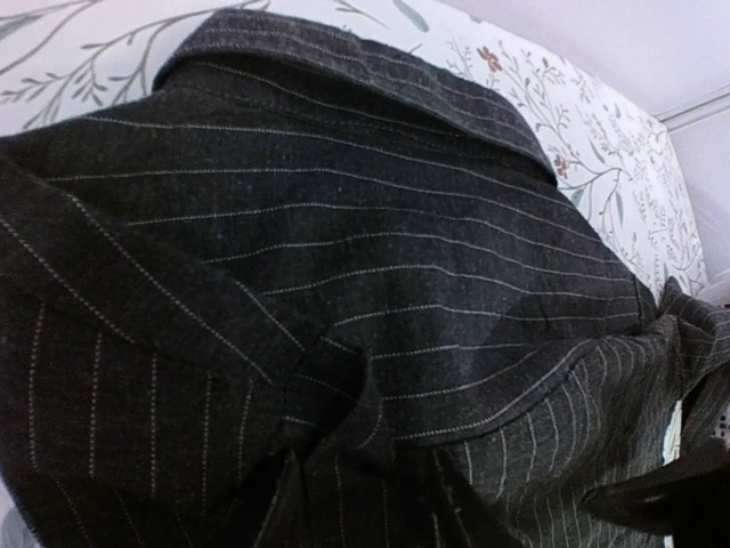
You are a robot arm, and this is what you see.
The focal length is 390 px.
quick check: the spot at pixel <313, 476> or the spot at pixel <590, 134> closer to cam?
the spot at pixel <313, 476>

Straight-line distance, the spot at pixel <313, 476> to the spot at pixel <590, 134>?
roughly 289 mm

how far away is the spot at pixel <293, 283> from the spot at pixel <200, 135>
roughly 46 mm

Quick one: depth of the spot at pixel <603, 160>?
roughly 251 mm

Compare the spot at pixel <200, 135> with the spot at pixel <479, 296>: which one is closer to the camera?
the spot at pixel <200, 135>

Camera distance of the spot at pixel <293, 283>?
roughly 100 mm

